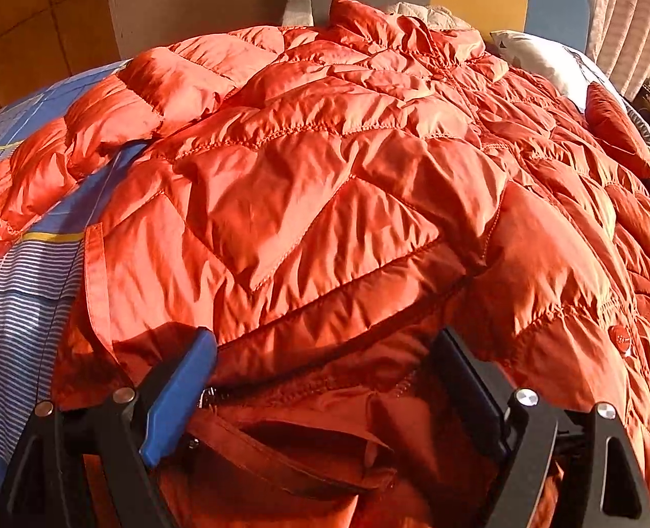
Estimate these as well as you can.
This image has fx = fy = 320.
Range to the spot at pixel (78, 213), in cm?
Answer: 16.4
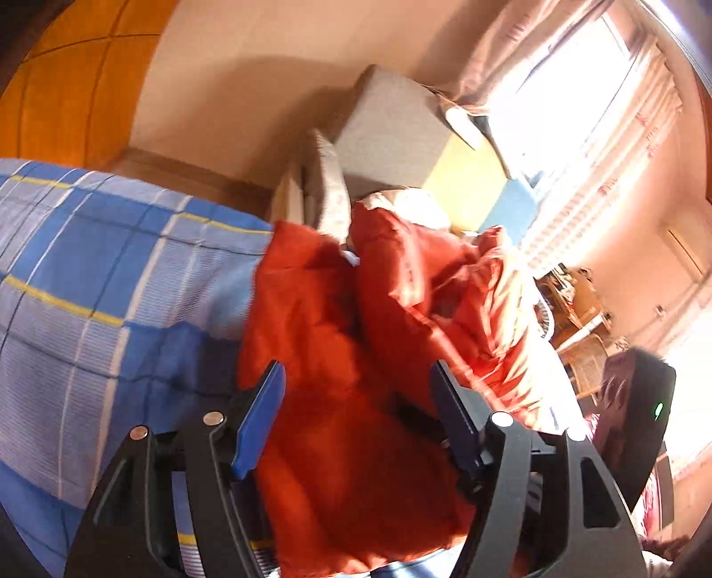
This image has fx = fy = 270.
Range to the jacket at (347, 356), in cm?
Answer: 17.3
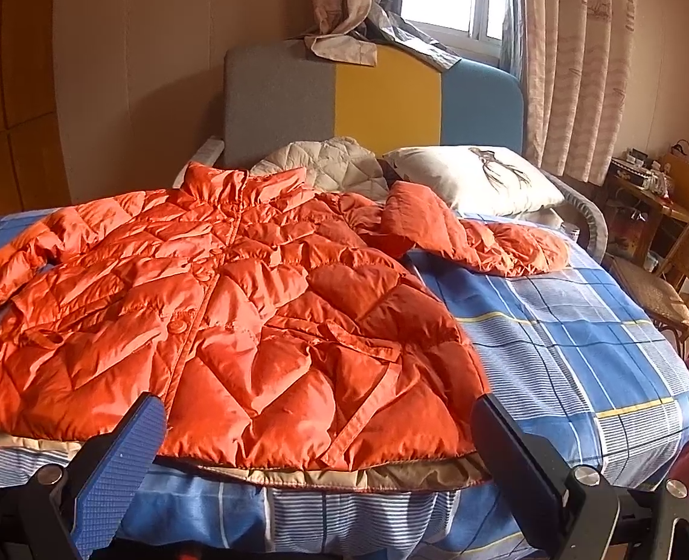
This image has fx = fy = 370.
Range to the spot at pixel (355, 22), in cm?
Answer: 105.5
